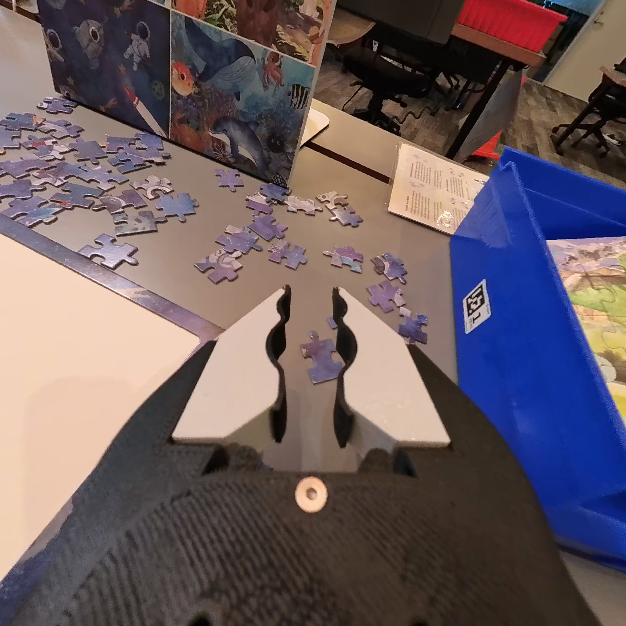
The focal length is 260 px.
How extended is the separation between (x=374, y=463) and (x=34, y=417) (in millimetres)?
188

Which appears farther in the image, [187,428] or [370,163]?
[370,163]

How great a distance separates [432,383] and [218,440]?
6.1 cm

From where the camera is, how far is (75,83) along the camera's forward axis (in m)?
0.303

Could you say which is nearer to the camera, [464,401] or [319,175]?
[464,401]

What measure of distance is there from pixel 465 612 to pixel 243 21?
0.382m

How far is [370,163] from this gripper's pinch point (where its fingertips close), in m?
0.334

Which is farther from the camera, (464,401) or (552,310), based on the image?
(552,310)

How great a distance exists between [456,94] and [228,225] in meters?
4.537

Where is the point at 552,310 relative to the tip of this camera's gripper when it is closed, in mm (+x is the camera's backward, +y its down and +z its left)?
(11, 13, -129)

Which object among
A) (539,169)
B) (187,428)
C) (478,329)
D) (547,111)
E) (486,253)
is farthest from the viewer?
(547,111)

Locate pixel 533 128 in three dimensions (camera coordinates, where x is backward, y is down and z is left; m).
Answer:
(-3.277, -2.300, -2.752)

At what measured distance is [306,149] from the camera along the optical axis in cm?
37.7

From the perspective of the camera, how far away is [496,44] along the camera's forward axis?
1042 mm

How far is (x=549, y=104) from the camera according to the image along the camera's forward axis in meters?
4.216

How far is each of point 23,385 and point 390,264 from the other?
29.3 centimetres

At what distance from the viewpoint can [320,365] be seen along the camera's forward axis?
0.646 ft

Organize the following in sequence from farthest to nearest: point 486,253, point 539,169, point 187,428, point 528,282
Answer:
1. point 539,169
2. point 486,253
3. point 528,282
4. point 187,428

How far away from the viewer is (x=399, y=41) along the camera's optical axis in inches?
51.91

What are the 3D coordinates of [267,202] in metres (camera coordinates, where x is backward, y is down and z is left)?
(-0.289, -0.121, 0.050)

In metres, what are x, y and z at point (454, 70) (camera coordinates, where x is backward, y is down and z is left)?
(-1.235, -1.141, -0.666)

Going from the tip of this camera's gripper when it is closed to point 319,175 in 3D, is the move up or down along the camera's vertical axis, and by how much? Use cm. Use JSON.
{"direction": "up", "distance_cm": 16.7}

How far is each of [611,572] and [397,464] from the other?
22.8cm

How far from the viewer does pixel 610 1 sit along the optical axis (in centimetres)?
385.0

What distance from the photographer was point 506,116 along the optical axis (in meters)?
1.514

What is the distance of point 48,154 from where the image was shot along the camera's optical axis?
258 millimetres

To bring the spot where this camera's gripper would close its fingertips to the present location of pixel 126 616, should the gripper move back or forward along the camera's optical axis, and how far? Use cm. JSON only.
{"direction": "back", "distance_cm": 11.6}
